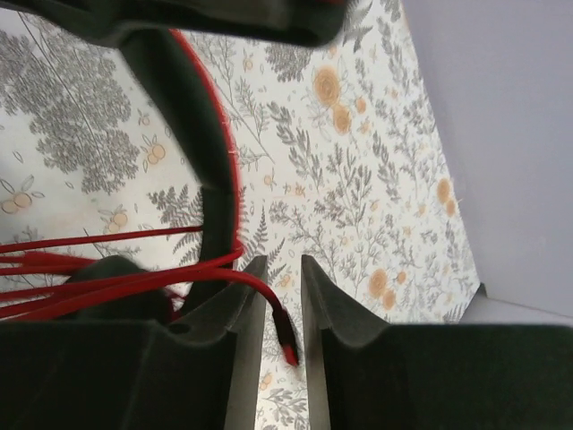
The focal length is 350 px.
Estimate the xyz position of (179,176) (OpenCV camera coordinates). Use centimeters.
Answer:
(-8.9, -3.5, 29.0)

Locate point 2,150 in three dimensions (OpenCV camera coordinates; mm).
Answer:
(-177, -43, 217)

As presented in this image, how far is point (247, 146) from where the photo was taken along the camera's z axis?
1.075 ft

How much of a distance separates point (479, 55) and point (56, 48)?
0.47 m

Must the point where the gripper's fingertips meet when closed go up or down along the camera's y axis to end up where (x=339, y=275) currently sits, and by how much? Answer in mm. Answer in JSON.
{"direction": "down", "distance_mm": 49}

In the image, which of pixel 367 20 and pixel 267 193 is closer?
pixel 267 193

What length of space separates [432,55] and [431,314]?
0.40 metres

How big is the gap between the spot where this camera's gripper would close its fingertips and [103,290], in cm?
6.8

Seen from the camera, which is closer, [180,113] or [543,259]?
[180,113]

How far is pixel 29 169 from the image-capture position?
22.6cm

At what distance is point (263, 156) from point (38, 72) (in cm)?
18.3

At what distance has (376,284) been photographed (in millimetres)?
475

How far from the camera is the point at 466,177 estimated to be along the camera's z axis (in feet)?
1.90

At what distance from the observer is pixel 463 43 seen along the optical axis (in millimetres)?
455

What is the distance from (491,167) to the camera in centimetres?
53.9

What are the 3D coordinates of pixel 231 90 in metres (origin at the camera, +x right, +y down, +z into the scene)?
(-0.049, -0.113, 0.311)

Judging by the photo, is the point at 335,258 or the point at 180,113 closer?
the point at 180,113

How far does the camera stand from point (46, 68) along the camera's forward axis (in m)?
0.23

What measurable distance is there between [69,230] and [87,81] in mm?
105

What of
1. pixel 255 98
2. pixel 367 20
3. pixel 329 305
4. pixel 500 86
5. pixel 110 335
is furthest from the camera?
pixel 500 86

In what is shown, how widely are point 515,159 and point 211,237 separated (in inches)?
20.66

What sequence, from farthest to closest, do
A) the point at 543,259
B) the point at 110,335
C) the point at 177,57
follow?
the point at 543,259 → the point at 177,57 → the point at 110,335

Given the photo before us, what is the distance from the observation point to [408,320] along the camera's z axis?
1.765ft

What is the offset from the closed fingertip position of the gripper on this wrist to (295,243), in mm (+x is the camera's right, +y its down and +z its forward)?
(10, 7, 227)

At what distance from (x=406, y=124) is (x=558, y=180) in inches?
8.93

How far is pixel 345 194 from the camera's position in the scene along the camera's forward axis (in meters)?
0.42

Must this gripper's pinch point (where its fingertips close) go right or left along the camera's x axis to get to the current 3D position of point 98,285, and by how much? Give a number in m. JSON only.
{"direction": "left", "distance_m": 0.064}
